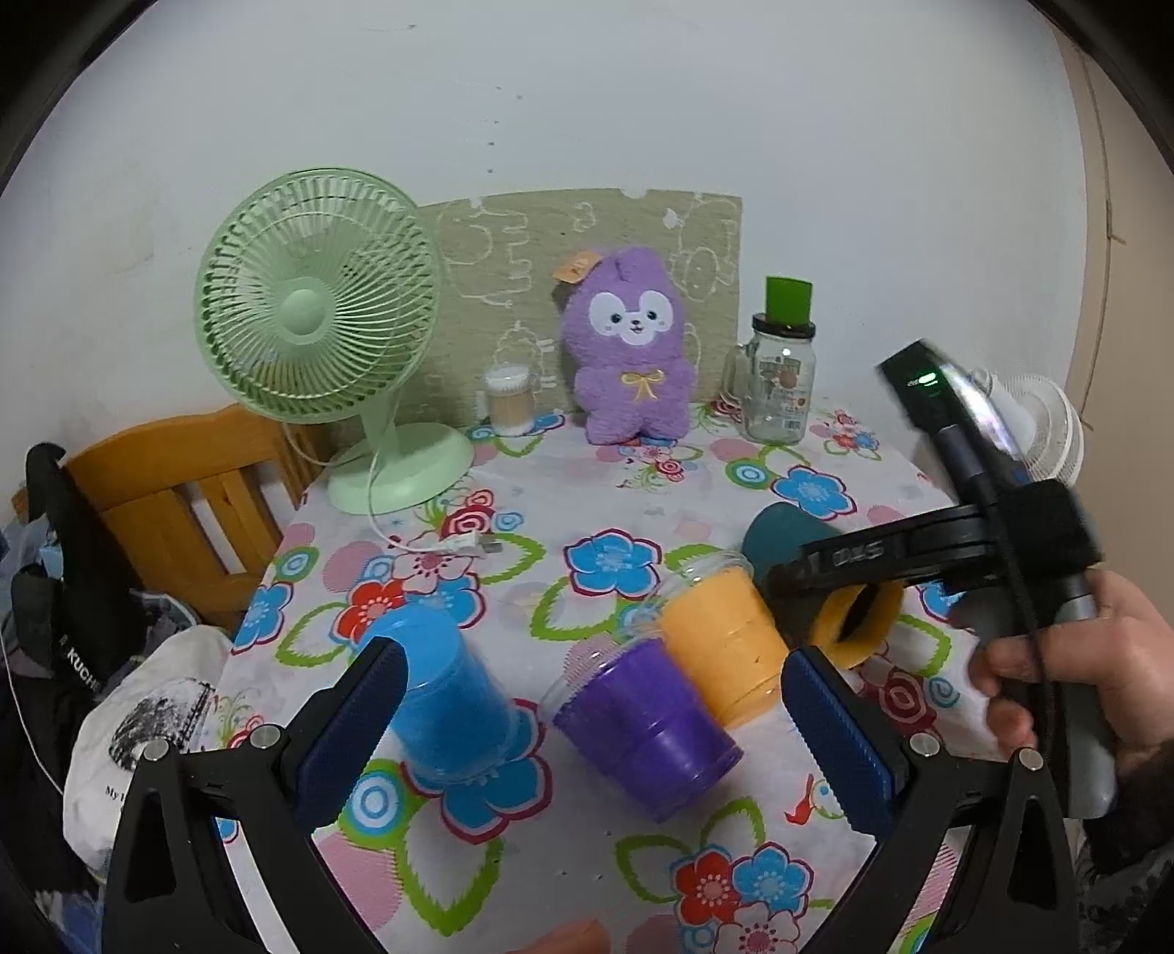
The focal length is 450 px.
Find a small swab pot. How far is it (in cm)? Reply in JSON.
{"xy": [508, 401], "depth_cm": 51.0}
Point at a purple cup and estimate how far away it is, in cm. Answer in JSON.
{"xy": [646, 723], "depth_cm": 17.9}
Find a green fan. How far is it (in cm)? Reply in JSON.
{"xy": [315, 301], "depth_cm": 25.7}
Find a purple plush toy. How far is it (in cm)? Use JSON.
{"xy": [631, 353], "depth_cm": 45.2}
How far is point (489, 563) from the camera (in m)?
0.354
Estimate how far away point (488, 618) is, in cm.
30.7
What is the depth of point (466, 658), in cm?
19.7
